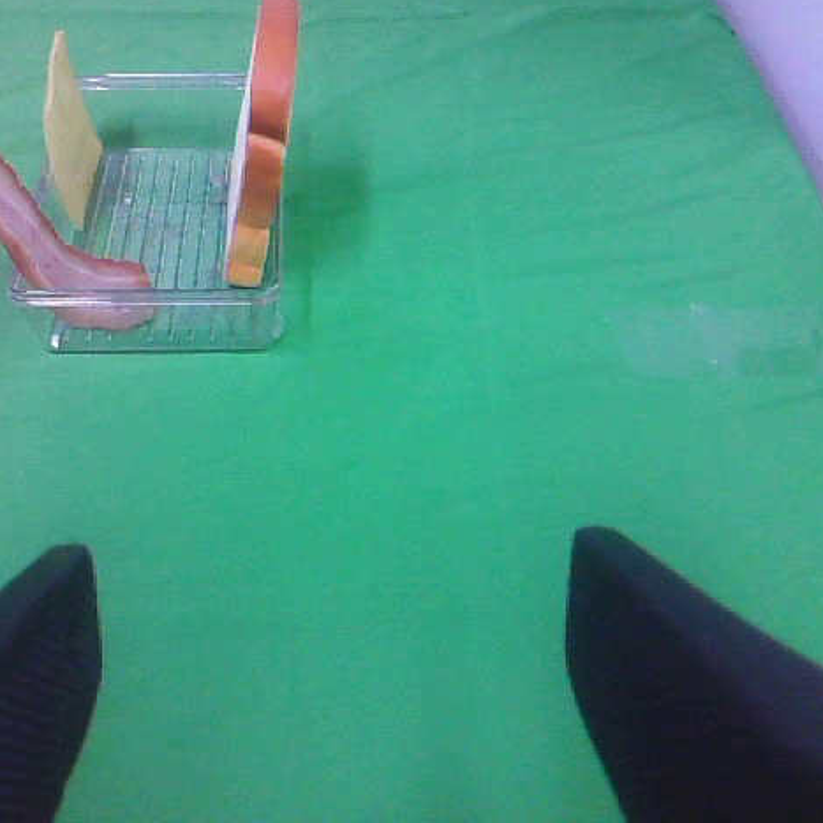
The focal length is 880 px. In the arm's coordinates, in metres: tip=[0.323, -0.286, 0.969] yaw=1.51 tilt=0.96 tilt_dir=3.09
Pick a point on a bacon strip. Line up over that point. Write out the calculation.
Bacon strip: pixel (53, 266)
Going straight down, the gripper lands: below the picture
Gap right in the picture ≈ -0.132 m
Gap up in the picture ≈ 0.254 m
Picture right, in the arm's axes = (cos(yaw), sin(yaw)) = (cos(1.51), sin(1.51)) = (0.061, 0.998)
Picture up, in the arm's axes = (-sin(yaw), cos(yaw)) = (-0.998, 0.061)
Move = gap right × picture right + gap up × picture up = -0.132 × (0.061, 0.998) + 0.254 × (-0.998, 0.061) = (-0.262, -0.116) m
Target = tip + move = (0.323, -0.286) + (-0.262, -0.116) = (0.061, -0.402) m
Length of the move = √((-0.262)² + (-0.116)²) = 0.287 m
Lined up before moving (within 0.02 m)? 0.287 ≥ 0.02, so no
